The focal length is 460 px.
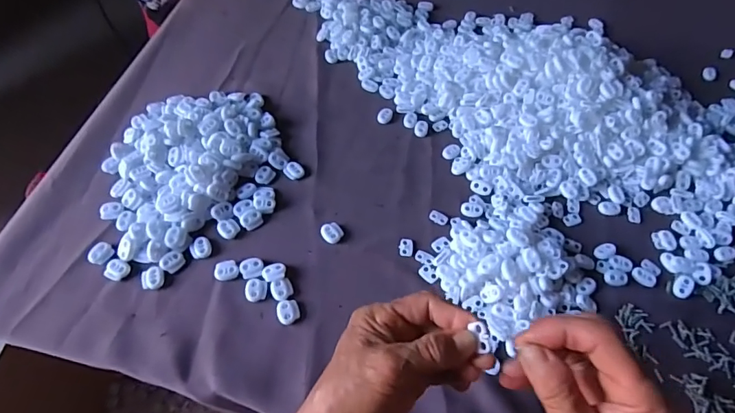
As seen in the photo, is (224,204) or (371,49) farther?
(371,49)

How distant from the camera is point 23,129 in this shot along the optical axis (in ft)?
5.10

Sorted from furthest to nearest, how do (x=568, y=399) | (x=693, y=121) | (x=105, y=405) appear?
1. (x=105, y=405)
2. (x=693, y=121)
3. (x=568, y=399)

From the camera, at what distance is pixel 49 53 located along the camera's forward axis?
156.8 cm

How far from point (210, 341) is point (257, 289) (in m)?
0.06

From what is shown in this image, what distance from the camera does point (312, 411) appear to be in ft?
0.85

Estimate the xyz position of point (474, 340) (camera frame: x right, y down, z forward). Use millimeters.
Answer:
(64, 80, 274)

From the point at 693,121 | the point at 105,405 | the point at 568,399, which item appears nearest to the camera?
the point at 568,399

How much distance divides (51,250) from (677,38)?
0.85 m

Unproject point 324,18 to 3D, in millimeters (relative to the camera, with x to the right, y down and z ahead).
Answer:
(-61, -266, 649)

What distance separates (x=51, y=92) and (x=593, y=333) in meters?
1.88

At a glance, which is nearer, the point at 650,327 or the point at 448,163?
the point at 650,327

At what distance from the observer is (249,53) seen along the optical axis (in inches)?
23.95

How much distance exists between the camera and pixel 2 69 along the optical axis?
57.76 inches

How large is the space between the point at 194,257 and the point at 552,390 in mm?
337

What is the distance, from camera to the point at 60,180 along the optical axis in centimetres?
48.9

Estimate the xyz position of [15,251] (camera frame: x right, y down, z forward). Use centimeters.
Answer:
(-34.4, 4.4, 44.8)

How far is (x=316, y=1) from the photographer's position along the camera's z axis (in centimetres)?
66.3

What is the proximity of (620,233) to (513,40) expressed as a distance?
0.870 feet

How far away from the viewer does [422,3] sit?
673 millimetres

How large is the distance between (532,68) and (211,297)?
434mm

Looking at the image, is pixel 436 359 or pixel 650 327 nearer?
pixel 436 359

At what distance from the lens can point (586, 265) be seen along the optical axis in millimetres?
450
